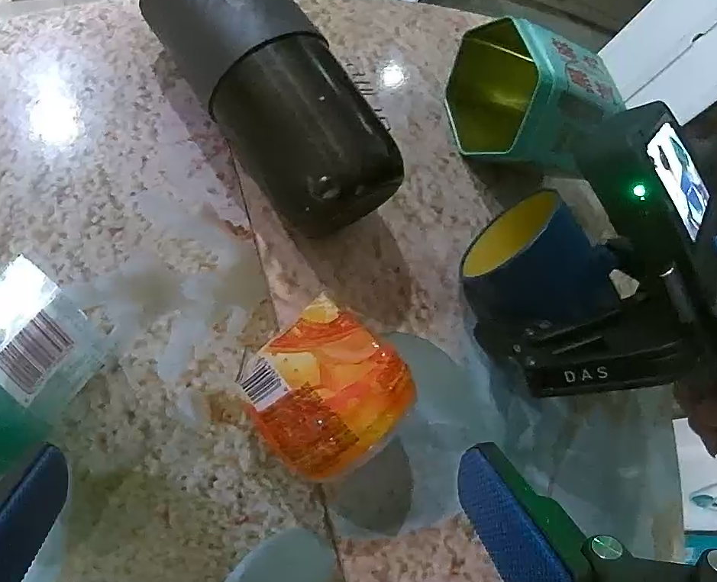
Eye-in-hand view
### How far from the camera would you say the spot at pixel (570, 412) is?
Close to 288mm.

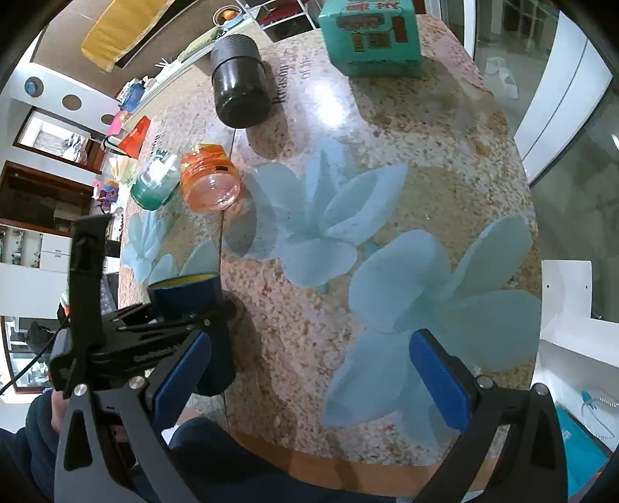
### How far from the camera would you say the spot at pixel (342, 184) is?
Close to 207mm.

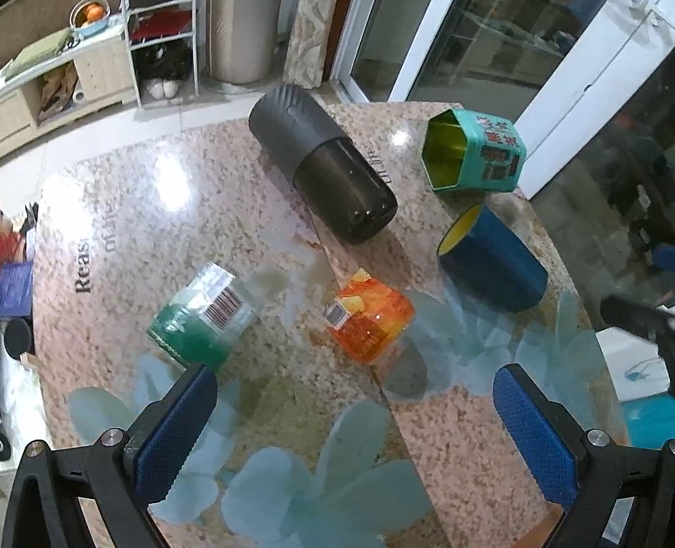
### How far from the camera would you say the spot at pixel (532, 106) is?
Close to 642mm.

